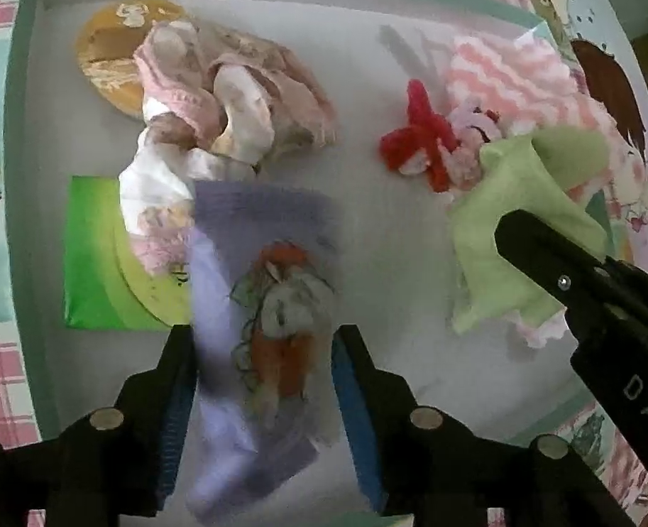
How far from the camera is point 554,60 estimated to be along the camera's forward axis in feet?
0.74

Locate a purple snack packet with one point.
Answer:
(263, 278)

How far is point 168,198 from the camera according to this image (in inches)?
4.09

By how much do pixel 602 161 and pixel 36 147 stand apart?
23.2 cm

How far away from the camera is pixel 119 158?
13.9 cm

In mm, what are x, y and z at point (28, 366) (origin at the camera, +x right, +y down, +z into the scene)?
(-81, 31, 99)

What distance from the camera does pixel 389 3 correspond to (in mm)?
194

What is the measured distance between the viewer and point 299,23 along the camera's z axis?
17.7 cm

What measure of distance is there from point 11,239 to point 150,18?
0.09 meters

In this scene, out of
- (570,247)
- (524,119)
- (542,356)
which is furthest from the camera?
(542,356)

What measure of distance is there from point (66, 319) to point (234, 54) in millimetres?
96

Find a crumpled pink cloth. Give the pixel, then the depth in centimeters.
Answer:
[234,92], 11.7 centimeters

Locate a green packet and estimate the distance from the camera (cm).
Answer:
[101, 264], 11.3 cm

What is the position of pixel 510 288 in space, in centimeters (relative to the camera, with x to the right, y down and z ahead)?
(7.3, 1.1, 16.0)

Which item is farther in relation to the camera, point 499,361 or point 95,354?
point 499,361

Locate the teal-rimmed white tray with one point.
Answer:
(18, 136)

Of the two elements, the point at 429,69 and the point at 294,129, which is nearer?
the point at 294,129

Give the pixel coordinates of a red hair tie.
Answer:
[420, 143]

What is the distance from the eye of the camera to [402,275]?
186 millimetres

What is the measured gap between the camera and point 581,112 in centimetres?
17.2

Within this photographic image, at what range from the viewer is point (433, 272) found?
193 mm

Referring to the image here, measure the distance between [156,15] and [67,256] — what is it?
0.09 m
